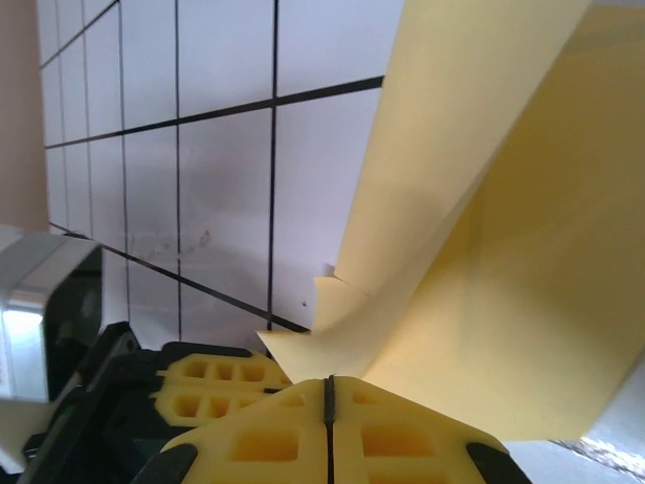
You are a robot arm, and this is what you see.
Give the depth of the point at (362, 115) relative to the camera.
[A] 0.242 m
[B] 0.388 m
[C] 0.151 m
C

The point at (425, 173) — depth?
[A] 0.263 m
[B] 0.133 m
B

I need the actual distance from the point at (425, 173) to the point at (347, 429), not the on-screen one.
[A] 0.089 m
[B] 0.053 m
A

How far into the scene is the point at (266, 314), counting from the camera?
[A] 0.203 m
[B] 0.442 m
A

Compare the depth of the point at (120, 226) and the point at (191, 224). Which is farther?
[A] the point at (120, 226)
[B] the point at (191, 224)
A

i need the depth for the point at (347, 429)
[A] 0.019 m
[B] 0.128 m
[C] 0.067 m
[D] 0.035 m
C

